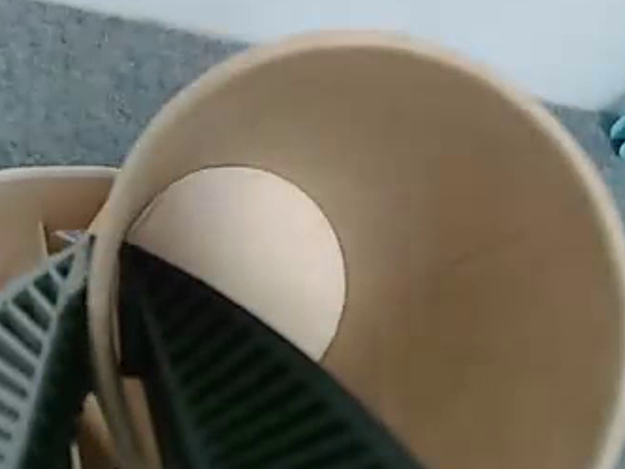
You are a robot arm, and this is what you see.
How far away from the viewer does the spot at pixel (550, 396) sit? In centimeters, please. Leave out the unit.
15.9
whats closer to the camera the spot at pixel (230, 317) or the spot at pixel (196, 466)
spot at pixel (196, 466)
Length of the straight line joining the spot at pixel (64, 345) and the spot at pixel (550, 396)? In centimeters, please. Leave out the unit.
9.1
